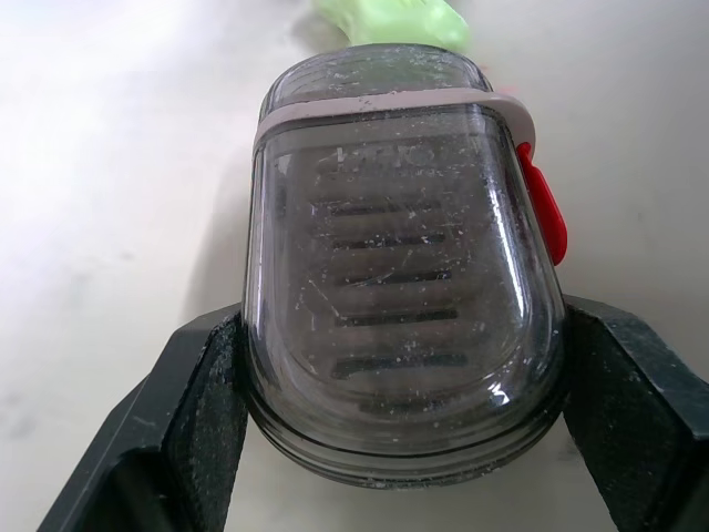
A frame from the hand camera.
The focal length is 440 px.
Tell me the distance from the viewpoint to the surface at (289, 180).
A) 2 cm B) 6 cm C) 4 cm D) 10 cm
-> D
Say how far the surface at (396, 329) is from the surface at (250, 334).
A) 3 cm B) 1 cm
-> A
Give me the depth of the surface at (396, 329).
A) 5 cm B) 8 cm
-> B
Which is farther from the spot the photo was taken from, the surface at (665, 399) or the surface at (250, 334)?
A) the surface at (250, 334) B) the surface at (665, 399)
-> A
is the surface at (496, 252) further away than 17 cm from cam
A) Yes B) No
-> B
